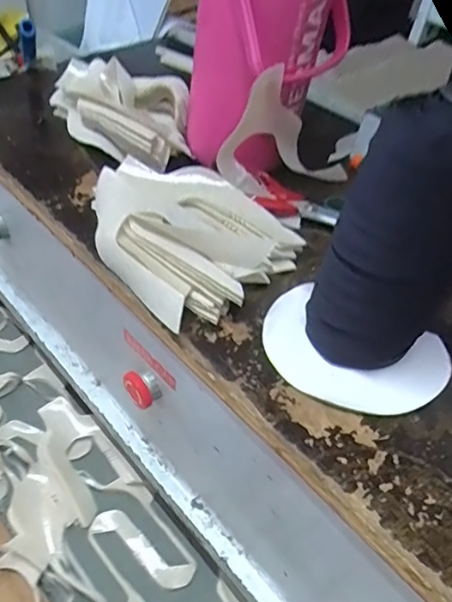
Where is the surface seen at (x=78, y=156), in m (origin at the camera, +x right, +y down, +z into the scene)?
(-0.175, -0.160, 0.591)

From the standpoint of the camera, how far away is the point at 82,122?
606 mm

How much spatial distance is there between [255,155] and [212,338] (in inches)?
9.87

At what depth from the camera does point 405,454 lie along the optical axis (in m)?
0.342

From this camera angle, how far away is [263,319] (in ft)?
1.367

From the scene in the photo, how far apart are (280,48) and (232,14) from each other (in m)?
0.052

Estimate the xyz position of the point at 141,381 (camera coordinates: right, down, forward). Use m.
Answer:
(-0.083, 0.080, 0.464)

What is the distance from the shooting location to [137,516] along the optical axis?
0.584 m

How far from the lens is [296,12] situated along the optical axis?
0.501 meters

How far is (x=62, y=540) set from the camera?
1.736 feet

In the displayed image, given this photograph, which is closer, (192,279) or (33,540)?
(192,279)

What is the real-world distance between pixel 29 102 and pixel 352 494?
0.674 metres

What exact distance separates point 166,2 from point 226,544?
0.878 metres

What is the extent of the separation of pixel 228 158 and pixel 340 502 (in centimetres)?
34.4

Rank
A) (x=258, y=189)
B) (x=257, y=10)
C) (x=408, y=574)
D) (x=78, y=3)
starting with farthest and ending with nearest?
(x=78, y=3) → (x=258, y=189) → (x=257, y=10) → (x=408, y=574)

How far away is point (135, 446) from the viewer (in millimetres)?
552

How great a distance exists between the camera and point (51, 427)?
2.085 feet

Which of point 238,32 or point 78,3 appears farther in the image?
point 78,3

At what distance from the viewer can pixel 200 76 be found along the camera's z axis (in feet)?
1.845

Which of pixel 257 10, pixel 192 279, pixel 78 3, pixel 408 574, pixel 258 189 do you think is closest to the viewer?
pixel 408 574

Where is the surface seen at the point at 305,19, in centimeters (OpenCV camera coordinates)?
(5.9, -23.4, 50.9)

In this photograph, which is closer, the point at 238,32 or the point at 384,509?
the point at 384,509

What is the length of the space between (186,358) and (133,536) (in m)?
0.294
